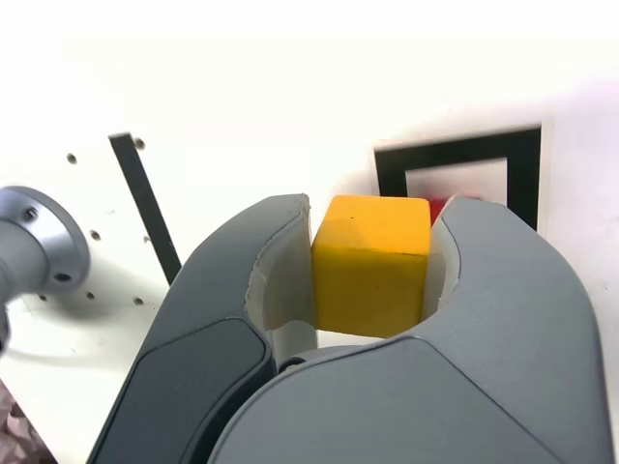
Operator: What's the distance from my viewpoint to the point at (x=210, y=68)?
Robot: 24.3 cm
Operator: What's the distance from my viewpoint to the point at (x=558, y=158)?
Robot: 22.3 cm
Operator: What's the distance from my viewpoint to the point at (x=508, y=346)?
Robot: 6.2 cm
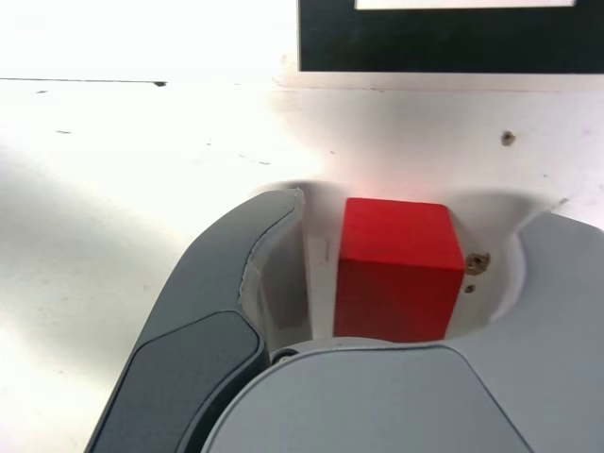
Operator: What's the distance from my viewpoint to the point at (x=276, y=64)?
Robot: 12.5 cm
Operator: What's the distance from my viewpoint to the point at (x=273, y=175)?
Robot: 14.8 cm
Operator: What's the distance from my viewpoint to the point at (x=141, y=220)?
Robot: 17.2 cm
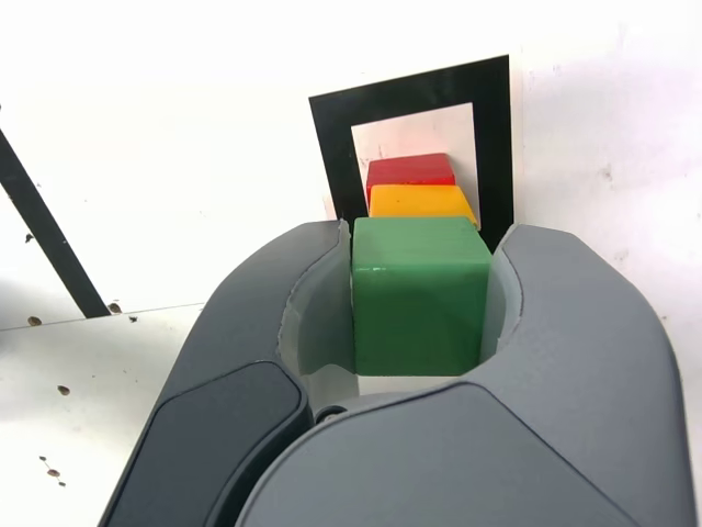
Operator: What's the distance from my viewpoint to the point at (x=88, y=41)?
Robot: 20.7 cm
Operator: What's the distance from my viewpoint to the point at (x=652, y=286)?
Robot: 25.2 cm
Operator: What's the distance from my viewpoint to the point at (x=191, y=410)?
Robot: 6.9 cm
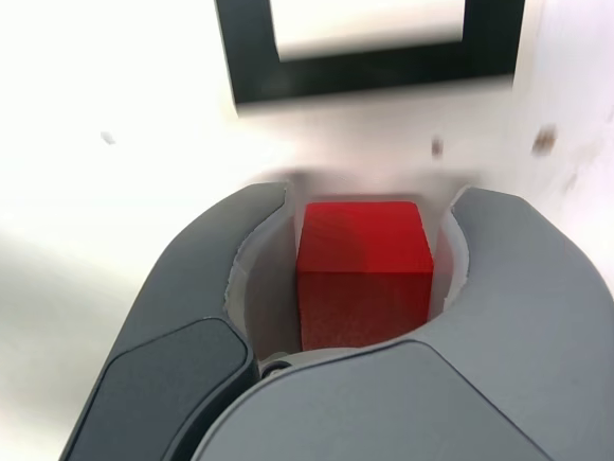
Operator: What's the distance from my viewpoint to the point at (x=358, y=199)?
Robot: 16.7 cm
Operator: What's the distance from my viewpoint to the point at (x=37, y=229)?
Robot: 18.0 cm
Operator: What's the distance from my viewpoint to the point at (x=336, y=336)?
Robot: 13.6 cm
